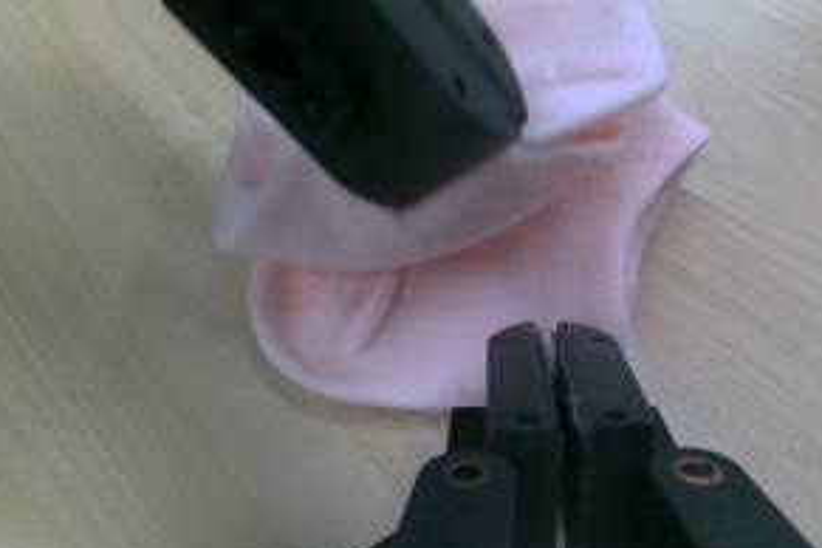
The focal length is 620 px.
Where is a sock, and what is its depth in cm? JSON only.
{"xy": [490, 298], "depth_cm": 11.5}
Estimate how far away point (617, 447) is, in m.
0.069
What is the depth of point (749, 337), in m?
0.122
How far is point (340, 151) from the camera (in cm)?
7.7
